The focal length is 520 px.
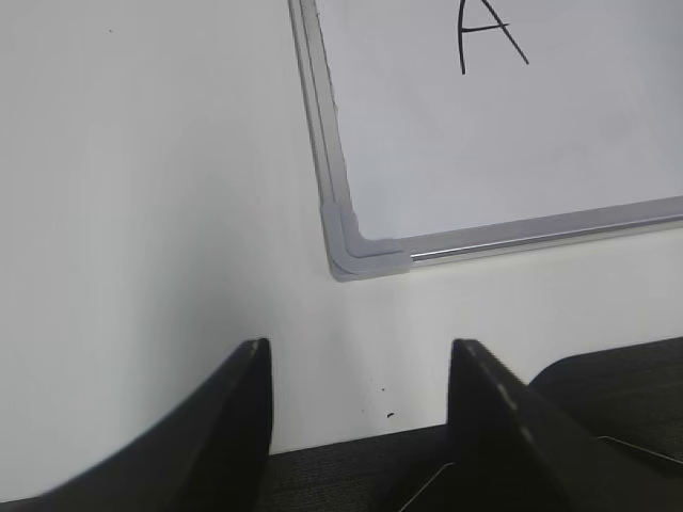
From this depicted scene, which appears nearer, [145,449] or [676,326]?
[145,449]

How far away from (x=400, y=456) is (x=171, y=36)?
0.318 metres

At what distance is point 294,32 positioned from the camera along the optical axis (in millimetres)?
379

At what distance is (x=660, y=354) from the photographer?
309mm

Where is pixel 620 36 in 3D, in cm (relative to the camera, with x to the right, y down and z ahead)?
(19.5, -14.1, 37.1)

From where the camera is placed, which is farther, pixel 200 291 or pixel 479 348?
pixel 200 291

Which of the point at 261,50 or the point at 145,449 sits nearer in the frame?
the point at 145,449

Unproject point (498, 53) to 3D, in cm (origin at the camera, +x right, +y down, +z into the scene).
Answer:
(10.9, -12.8, 36.7)

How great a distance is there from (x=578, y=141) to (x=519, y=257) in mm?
90

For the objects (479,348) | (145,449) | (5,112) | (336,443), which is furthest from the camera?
(5,112)

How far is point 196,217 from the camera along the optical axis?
33.5 centimetres

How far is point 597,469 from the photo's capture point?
0.070m

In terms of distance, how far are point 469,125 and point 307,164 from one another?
0.110m

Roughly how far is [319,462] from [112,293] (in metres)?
0.157

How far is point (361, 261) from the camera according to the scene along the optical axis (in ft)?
1.037

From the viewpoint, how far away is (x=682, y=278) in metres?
0.323

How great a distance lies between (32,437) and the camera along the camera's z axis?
293mm

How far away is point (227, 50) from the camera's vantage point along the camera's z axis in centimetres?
37.4

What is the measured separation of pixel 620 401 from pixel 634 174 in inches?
5.57

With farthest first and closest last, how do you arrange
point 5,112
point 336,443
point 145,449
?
point 5,112
point 336,443
point 145,449

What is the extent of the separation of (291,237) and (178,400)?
0.115 meters

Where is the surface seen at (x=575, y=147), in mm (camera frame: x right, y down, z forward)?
(152, -59, 344)

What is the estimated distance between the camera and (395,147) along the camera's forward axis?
34.5cm
